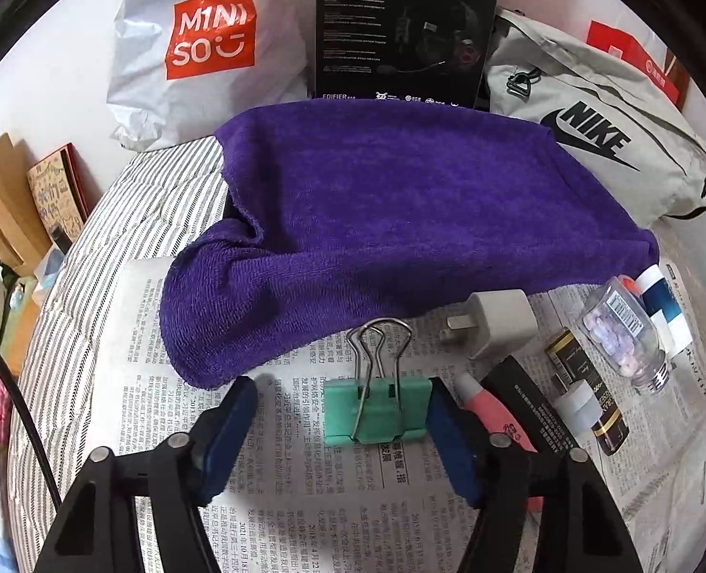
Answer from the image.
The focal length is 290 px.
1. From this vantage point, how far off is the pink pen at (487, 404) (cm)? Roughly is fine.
~11cm
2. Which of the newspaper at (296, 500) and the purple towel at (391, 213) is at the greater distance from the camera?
the purple towel
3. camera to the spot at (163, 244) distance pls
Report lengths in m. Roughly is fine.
~0.17m
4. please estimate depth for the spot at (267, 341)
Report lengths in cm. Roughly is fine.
~12cm
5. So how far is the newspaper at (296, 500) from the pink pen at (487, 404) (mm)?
~88mm
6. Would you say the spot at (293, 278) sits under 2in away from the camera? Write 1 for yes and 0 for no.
0
